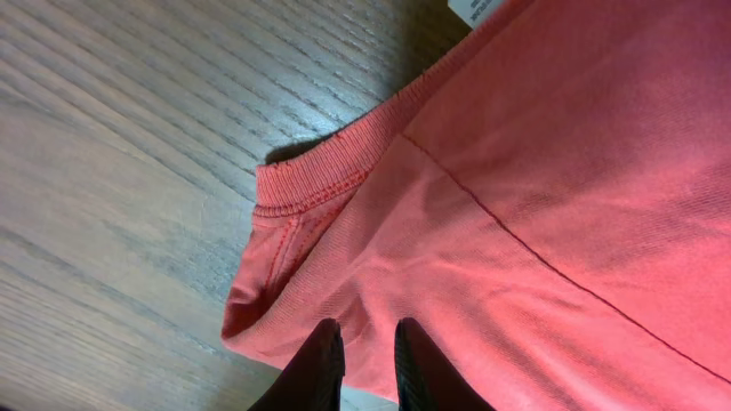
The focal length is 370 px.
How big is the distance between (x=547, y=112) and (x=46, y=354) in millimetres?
252

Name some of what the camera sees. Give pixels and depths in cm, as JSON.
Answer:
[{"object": "ribbed neckband", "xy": [308, 190], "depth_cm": 12.5}]

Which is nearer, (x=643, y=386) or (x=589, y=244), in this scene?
(x=589, y=244)

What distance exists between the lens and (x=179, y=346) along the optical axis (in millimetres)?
172

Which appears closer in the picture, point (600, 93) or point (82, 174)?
point (600, 93)

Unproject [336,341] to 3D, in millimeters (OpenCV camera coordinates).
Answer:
(-7, 31, 86)

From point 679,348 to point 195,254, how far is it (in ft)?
0.61

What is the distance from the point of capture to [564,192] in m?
0.12

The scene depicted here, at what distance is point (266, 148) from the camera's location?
124 mm

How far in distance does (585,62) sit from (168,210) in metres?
0.15

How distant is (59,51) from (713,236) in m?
0.22

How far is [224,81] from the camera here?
0.380 ft

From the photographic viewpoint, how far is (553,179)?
4.48 inches

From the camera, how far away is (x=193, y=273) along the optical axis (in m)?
0.15

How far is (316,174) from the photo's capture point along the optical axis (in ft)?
0.40

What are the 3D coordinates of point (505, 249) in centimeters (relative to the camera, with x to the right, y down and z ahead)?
(4.6, 1.5, 12.5)

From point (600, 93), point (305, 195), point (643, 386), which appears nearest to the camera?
point (600, 93)

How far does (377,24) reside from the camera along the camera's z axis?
0.10m
